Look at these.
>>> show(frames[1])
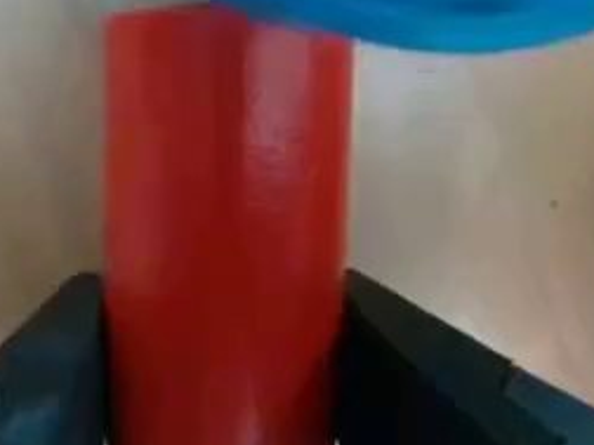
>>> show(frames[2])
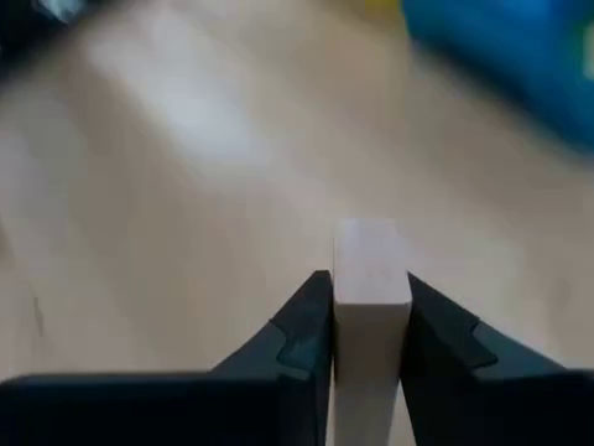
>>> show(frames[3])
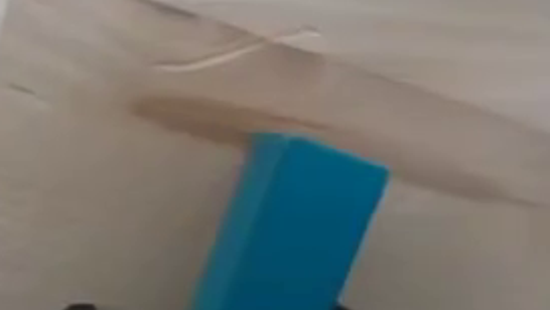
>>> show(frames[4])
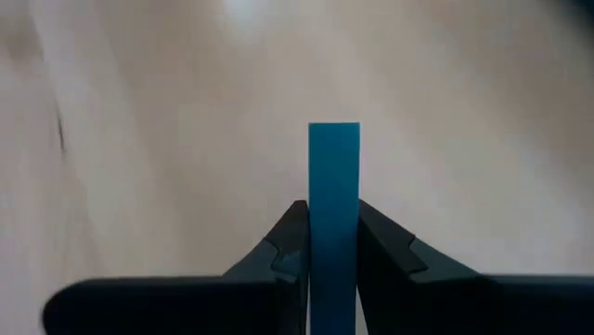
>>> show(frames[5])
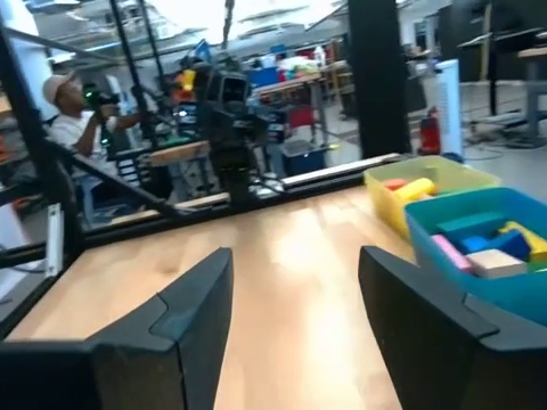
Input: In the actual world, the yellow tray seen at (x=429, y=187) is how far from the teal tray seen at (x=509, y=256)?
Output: The Euclidean distance from the yellow tray seen at (x=429, y=187) to the teal tray seen at (x=509, y=256) measures 0.273 m.
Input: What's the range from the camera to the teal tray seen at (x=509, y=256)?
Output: In this image, the depth of the teal tray seen at (x=509, y=256) is roughly 0.336 m.
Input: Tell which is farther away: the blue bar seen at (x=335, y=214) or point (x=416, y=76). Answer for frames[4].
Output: As for the blue bar seen at (x=335, y=214) and point (x=416, y=76), the farther away is point (x=416, y=76).
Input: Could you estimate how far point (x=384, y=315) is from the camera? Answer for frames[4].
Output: Point (x=384, y=315) appears at a camera distance of 0.072 m.
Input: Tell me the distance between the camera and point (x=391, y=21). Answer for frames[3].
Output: The picture puts point (x=391, y=21) at a depth of 0.102 m.
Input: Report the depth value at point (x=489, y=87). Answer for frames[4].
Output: The picture puts point (x=489, y=87) at a depth of 0.169 m.
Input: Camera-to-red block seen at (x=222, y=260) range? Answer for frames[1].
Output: The distance between the lens and the red block seen at (x=222, y=260) is 0.083 m.
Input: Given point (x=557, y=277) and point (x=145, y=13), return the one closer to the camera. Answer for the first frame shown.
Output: Point (x=557, y=277) and point (x=145, y=13) differ in depth, and the closer of them is point (x=145, y=13).
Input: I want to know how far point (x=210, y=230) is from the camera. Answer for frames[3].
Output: The camera sees point (x=210, y=230) at a depth of 0.100 m.
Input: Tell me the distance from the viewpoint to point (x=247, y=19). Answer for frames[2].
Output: Seen from the camera, point (x=247, y=19) lies at a depth of 0.352 m.
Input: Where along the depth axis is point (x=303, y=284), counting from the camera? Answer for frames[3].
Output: By my estimate, point (x=303, y=284) is 0.086 m from the camera.
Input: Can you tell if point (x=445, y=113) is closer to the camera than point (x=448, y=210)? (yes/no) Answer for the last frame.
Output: No.
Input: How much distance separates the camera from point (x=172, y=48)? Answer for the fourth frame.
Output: Point (x=172, y=48) appears at a camera distance of 0.200 m.
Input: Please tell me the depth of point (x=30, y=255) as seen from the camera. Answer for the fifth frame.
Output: The camera sees point (x=30, y=255) at a depth of 0.761 m.
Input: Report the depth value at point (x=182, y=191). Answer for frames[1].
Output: The depth of point (x=182, y=191) is 0.082 m.
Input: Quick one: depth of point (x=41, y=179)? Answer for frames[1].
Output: Point (x=41, y=179) sits 0.100 m from the camera.
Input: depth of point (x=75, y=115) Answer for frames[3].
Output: Along the camera's viewing axis, point (x=75, y=115) is 0.095 m out.
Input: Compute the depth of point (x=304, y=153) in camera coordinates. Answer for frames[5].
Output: From the lens, point (x=304, y=153) is about 2.546 m away.
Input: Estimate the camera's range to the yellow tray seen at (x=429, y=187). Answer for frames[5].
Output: The picture puts the yellow tray seen at (x=429, y=187) at a depth of 0.596 m.
